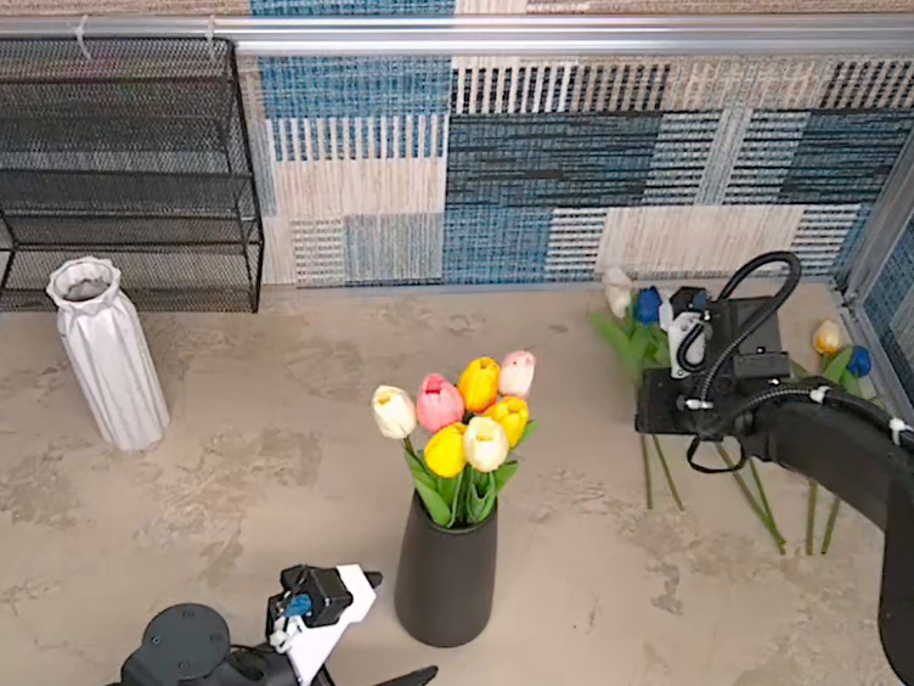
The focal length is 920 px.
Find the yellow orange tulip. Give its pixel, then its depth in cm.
(479, 377), 72.2 cm
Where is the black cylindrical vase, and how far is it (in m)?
(456, 567), 0.886 m
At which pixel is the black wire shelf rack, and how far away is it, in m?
(165, 201), 1.173 m
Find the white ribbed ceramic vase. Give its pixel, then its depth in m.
(142, 416), 1.043 m
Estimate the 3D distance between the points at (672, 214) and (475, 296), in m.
0.281
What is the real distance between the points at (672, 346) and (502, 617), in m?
0.326
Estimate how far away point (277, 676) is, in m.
0.670
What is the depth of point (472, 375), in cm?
72.7
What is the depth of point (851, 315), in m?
1.260
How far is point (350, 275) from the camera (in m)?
1.267
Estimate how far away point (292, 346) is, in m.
1.182
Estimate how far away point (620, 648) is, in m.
0.918
